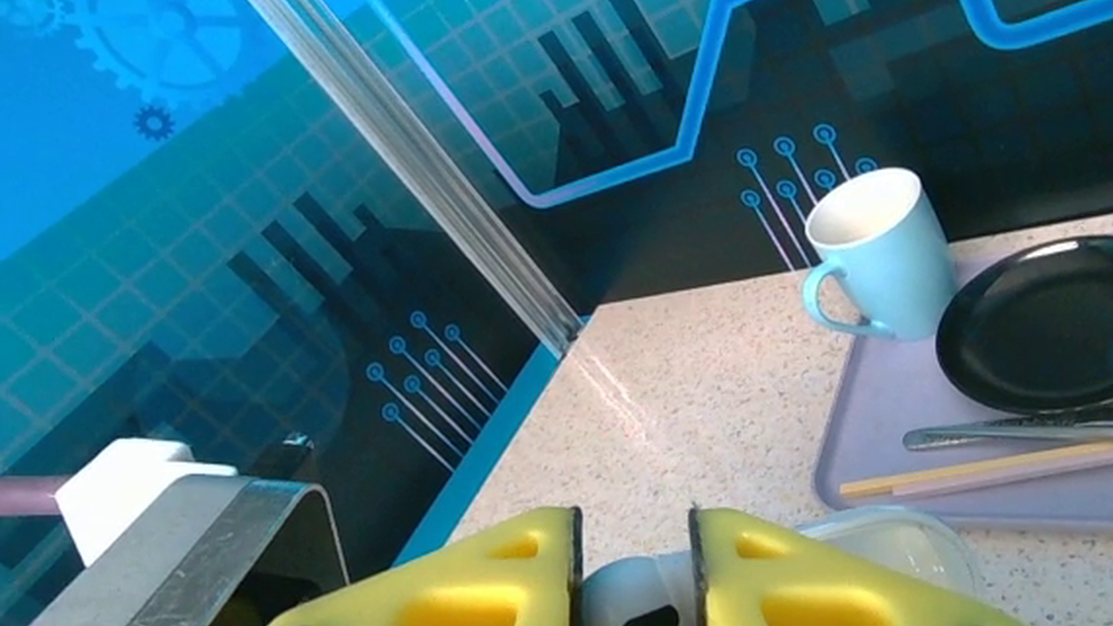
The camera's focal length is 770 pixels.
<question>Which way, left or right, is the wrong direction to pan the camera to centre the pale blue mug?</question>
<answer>left</answer>
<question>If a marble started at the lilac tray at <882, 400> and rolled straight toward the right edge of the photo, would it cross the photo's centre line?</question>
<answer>no</answer>
